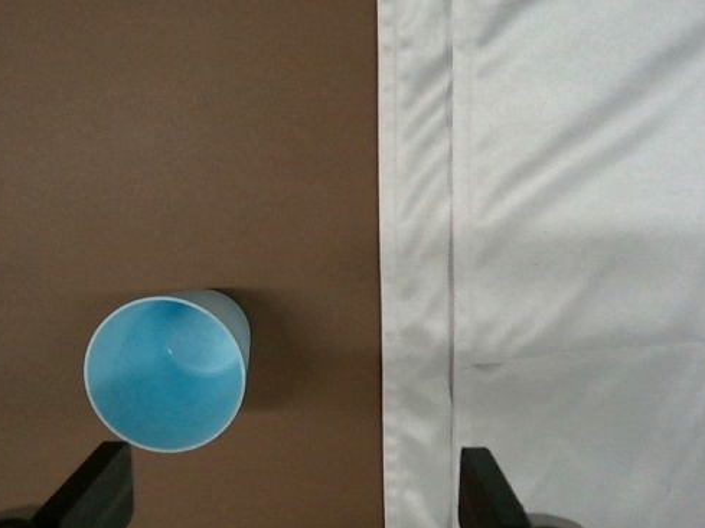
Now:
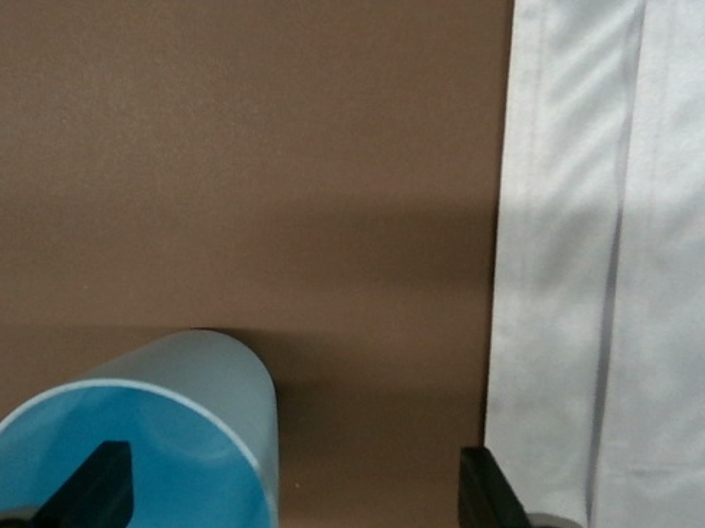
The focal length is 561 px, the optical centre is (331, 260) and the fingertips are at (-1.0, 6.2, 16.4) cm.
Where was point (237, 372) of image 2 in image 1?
[224, 307]
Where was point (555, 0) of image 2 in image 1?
[401, 80]
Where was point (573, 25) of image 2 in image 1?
[413, 94]
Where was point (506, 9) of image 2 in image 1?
[374, 85]
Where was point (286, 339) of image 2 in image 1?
[255, 294]
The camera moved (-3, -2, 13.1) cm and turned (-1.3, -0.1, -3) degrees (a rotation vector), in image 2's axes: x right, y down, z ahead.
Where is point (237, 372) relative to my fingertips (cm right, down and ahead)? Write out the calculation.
Match in image 1: (224, 307)
Lens distortion: small
Without the rotation = (224, 307) rotated by (1.3, 0.1, 3) degrees = (223, 289)
Shift in y = 289 − 372 = -83 px
Pixels from centre = 289 − 260 = 29 px
Depth = (focal length × move down − pixels from centre × move ahead) ÷ shift = (561 × (-2) − 29 × 13.1) ÷ (-83) = (-1122 − 379.9) ÷ (-83) = -1501.9 ÷ (-83) = 18.1 cm
Right of the camera = (x − centre x) × depth ÷ focal length = (237 − 331) × 18.1 ÷ 561 = -3.0 cm
Down from the camera = (y − centre y) × depth ÷ focal length = (372 − 260) × 18.1 ÷ 561 = 3.6 cm
Offset = (right, down, depth) − fingertips = (-3.0, 3.6, 18.1) − (-1.0, 6.2, 16.4) = (-2.0, -2.6, 1.7) cm
Between the fingers? no
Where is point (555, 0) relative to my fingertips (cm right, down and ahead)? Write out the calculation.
Match in image 1: (401, 80)
Lens distortion: small
Without the rotation = (401, 80) rotated by (1.3, 0.1, 3) degrees = (412, 70)
Shift in x = 412 − 555 = -143 px
Pixels from centre = 412 − 331 = 81 px
Depth = (focal length × move right − pixels from centre × move ahead) ÷ shift = (561 × (-3) − 81 × 13.1) ÷ (-143) = (-1683 − 1061.1) ÷ (-143) = -2744.1 ÷ (-143) = 19.2 cm
Right of the camera ≈ 7.8 cm
Down from the camera ≈ -9.0 cm
Offset = (right, down, depth) − fingertips = (7.8, -9.0, 19.2) − (-1.0, 6.2, 16.4) = (8.8, -15.2, 2.8) cm
Between the fingers? no
